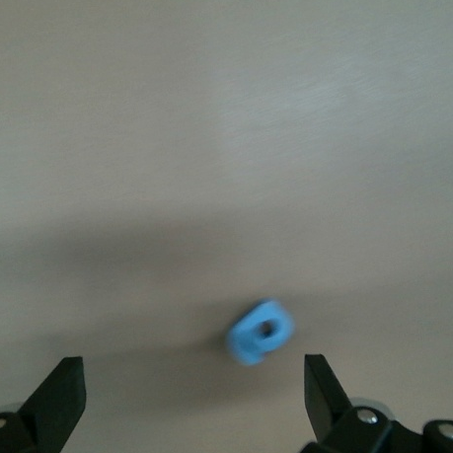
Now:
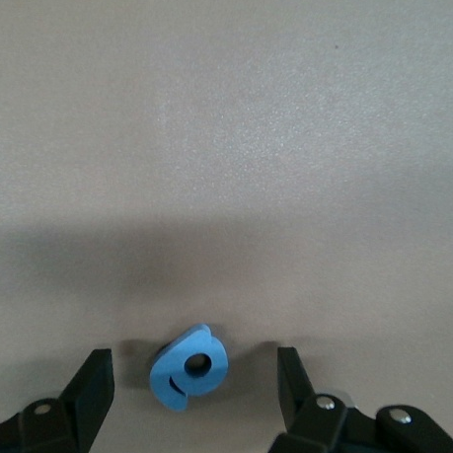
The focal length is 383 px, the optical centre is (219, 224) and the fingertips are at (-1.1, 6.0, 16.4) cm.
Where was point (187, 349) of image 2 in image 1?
[256, 318]
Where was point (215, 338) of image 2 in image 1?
[282, 305]
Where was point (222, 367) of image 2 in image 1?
[291, 326]
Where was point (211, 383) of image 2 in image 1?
[282, 339]
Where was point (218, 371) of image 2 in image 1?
[288, 330]
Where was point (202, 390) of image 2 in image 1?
[275, 345]
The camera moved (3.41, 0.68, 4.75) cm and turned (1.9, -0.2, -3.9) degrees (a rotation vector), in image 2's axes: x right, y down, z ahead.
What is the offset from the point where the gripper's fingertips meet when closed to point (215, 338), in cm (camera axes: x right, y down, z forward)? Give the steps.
Match in image 1: (282, 305)
Lens distortion: small
Without the rotation = (282, 305) rotated by (-1.9, 0.2, 3.9) degrees = (278, 323)
Shift in x = 278 − 215 = 63 px
Pixels from centre = 278 − 219 = 59 px
Depth = (focal length × move right − pixels from centre × move ahead) ÷ shift = (383 × 3.41 − 59 × 4.75) ÷ 63 = (1306.03 − 280.25) ÷ 63 = 1025.78 ÷ 63 = 16.3 cm
Right of the camera = (x − centre x) × depth ÷ focal length = (215 − 219) × 16.3 ÷ 383 = -0.2 cm
Down from the camera = (y − centre y) × depth ÷ focal length = (338 − 224) × 16.3 ÷ 383 = 4.9 cm
From the fingertips = (right, down, depth) − fingertips = (-0.2, 4.9, 16.3) − (-1.1, 6.0, 16.4) = (0.9, -1.1, -0.1) cm
Between the fingers? maybe
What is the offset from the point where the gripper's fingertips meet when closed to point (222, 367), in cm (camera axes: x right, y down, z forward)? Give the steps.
Match in image 1: (291, 326)
Lens distortion: small
Without the rotation = (291, 326) rotated by (-1.9, 0.2, 3.9) degrees = (285, 345)
Shift in x = 285 − 222 = 63 px
Pixels from centre = 285 − 219 = 66 px
Depth = (focal length × move right − pixels from centre × move ahead) ÷ shift = (383 × 3.41 − 66 × 4.75) ÷ 63 = (1306.03 − 313.5) ÷ 63 = 992.53 ÷ 63 = 15.8 cm
Right of the camera = (x − centre x) × depth ÷ focal length = (222 − 219) × 15.8 ÷ 383 = 0.1 cm
Down from the camera = (y − centre y) × depth ÷ focal length = (367 − 224) × 15.8 ÷ 383 = 5.9 cm
From the fingertips = (right, down, depth) − fingertips = (0.1, 5.9, 15.8) − (-1.1, 6.0, 16.4) = (1.2, -0.1, -0.6) cm
Between the fingers? yes
